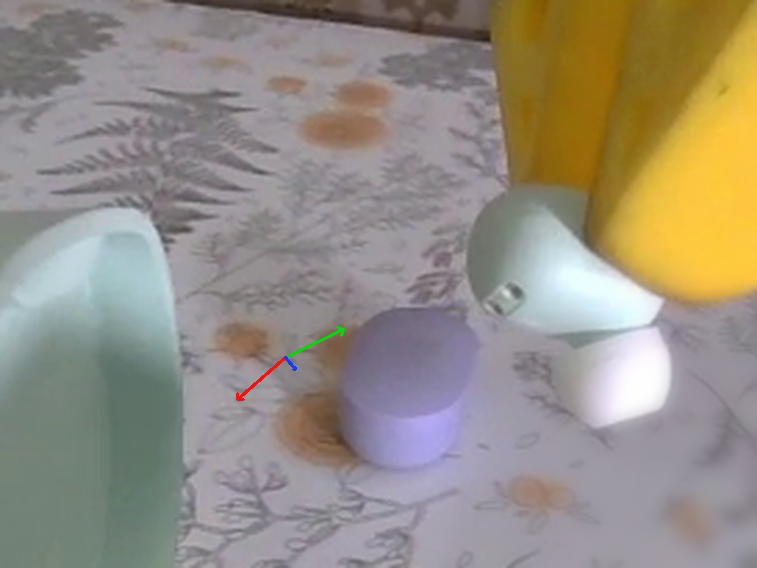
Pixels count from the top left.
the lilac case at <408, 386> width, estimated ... 1.5 inches
